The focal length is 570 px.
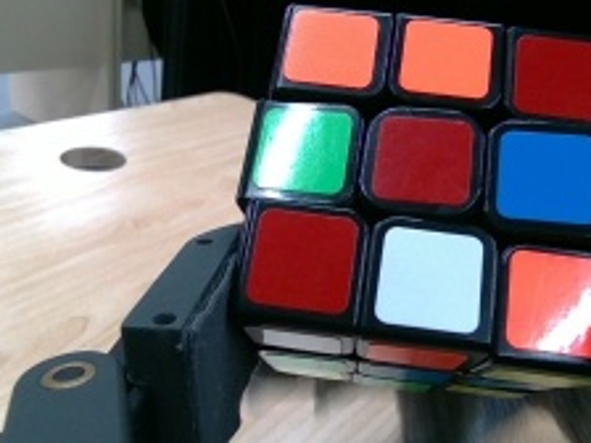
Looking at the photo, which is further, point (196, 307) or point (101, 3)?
point (101, 3)

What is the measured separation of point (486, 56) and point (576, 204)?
3.0 centimetres

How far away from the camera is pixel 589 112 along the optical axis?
91 mm

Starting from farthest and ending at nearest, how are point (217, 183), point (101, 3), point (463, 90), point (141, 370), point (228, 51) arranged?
point (101, 3) → point (228, 51) → point (217, 183) → point (463, 90) → point (141, 370)

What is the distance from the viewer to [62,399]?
68mm

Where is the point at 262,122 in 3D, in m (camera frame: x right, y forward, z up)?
(-0.005, 0.100, 0.017)

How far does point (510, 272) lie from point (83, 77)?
200.5cm

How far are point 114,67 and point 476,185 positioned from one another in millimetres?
1944

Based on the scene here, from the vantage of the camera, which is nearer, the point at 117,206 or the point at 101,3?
the point at 117,206

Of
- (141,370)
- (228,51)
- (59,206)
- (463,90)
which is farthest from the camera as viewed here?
(228,51)

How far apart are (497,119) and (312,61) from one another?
3.3 cm

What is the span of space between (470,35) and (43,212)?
35.6 cm

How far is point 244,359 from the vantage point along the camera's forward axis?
99 mm

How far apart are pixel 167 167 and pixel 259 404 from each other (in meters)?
0.273

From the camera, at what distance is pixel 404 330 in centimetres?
8.4

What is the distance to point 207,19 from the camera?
4.980 ft

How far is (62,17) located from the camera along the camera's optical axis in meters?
1.719

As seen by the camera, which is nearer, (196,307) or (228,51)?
(196,307)

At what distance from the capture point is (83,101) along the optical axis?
6.408ft

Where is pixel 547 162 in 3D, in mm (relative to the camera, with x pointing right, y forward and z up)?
(41, 89, 10)

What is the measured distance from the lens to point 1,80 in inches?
81.81

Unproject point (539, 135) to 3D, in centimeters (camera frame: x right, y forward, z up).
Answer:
(4.0, 9.1, 1.4)

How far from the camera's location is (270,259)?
91 millimetres
